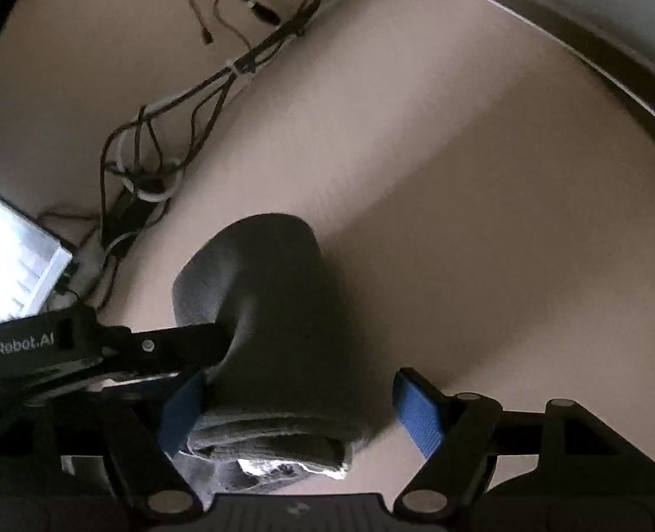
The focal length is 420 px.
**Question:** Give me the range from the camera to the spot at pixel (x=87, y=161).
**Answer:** 18.7in

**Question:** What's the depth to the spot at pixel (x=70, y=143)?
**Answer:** 17.8in

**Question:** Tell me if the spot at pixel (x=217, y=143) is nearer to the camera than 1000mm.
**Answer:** yes

